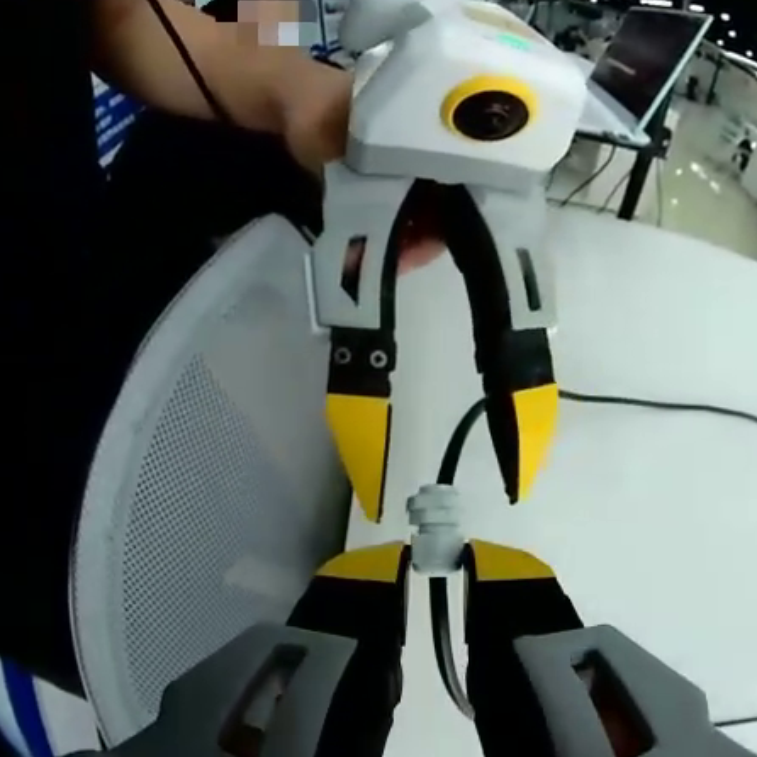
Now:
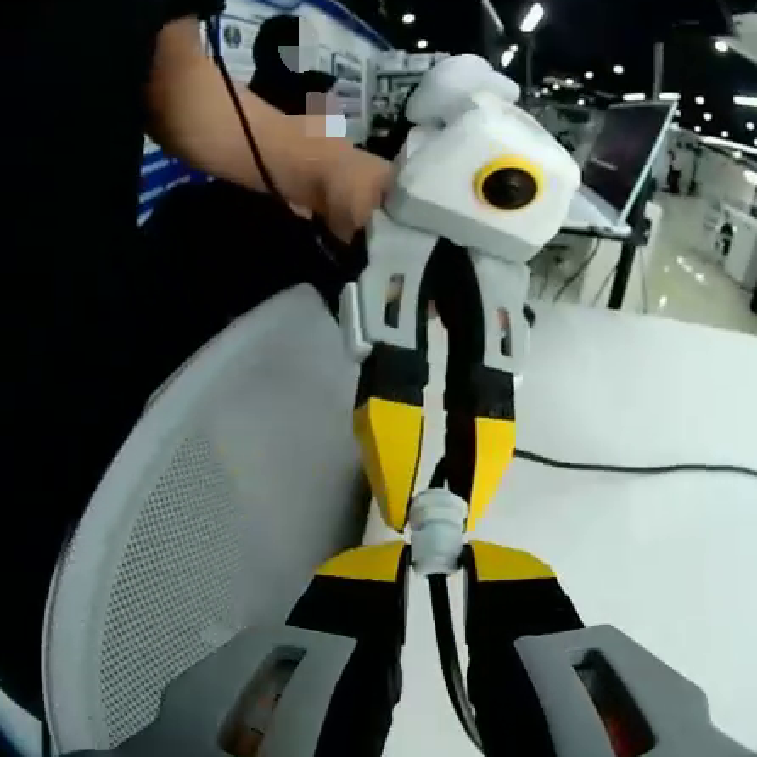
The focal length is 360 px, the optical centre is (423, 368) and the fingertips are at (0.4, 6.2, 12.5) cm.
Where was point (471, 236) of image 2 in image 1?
[455, 173]
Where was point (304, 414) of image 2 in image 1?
[295, 355]
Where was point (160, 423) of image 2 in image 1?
[148, 378]
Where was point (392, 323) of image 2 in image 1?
[353, 297]
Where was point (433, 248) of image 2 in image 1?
[406, 195]
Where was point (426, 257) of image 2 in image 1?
[396, 208]
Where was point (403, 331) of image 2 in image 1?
[364, 308]
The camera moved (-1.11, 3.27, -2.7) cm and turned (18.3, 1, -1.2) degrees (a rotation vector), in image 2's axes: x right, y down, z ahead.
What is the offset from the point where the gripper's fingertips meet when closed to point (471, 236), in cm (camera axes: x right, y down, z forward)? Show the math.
In image 1: (455, 173)
Lens distortion: significant, but it mostly cancels in the depth
Without the rotation = (455, 173) rotated by (-18.3, -1, 1.2) degrees = (448, 304)
Disparity in y = 304 - 236 = 68 px
Pixels from centre = 304 - 368 = -64 px
Depth = (focal length * move down - pixels from centre * move ahead) / disparity = (360 * 3.27 - (-64) * (-2.7)) / 68 = (1177.2 - 172.8) / 68 = 1004.4 / 68 = 14.8 cm
Right of the camera ~ 2.1 cm
Down from the camera ~ -5.8 cm
Offset = (right, down, depth) - fingertips = (2.1, -5.8, 14.8) - (0.4, 6.2, 12.5) = (1.7, -12.0, 2.3) cm
Would closing now pinch that exact spot? no
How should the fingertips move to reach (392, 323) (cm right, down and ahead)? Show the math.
In image 1: (353, 297)
Lens distortion: small
Without the rotation = (353, 297) rotated by (-18.3, -1, 1.2) degrees = (348, 412)
Disparity in y = 412 - 323 = 89 px
Pixels from centre = 412 - 368 = 44 px
Depth = (focal length * move down - pixels from centre * move ahead) / disparity = (360 * 3.27 - 44 * (-2.7)) / 89 = (1177.2 - (-118.8)) / 89 = 1296 / 89 = 14.6 cm
Right of the camera = (x - centre x) * depth / focal length = (392 - 423) * 14.6 / 360 = -1.3 cm
Down from the camera = (y - centre y) * depth / focal length = (323 - 368) * 14.6 / 360 = -1.8 cm
Offset = (right, down, depth) - fingertips = (-1.3, -1.8, 14.6) - (0.4, 6.2, 12.5) = (-1.7, -8.0, 2.1) cm
Would closing now pinch that exact spot? no
